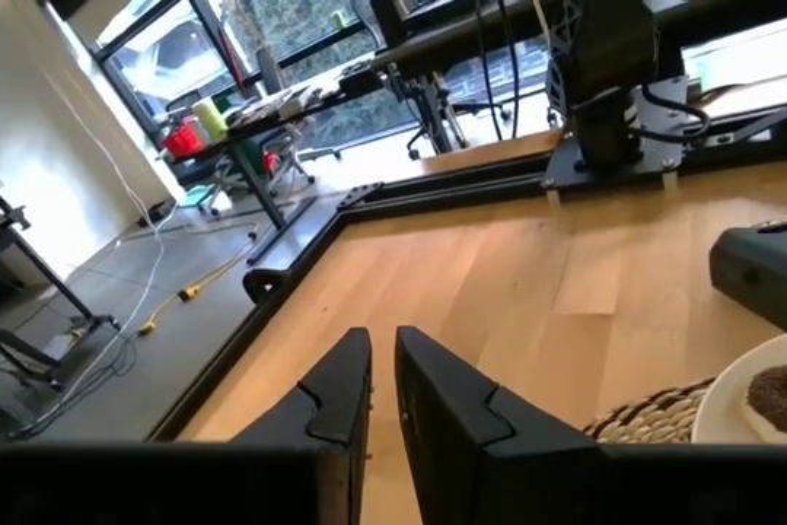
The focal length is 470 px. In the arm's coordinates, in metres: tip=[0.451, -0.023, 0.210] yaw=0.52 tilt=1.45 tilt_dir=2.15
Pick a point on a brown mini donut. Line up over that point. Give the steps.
Brown mini donut: at (781, 397)
Going straight down, the gripper lands: below the image
Offset right in the image ≈ 0.153 m
Offset up in the image ≈ 0.091 m
Image right, in the arm's axes = (cos(yaw), sin(yaw)) = (cos(0.52), sin(0.52)) = (0.868, 0.497)
Image up, in the arm's axes = (-sin(yaw), cos(yaw)) = (-0.497, 0.868)
Move = offset right × image right + offset up × image up = 0.153 × (0.868, 0.497) + 0.091 × (-0.497, 0.868) = (0.088, 0.155) m
New position = tip + move = (0.451, -0.023) + (0.088, 0.155) = (0.539, 0.132) m
Length of the move = √(0.088² + 0.155²) = 0.178 m
Lined up to begin with (within 0.02 m)? 0.178 ≥ 0.02, so no
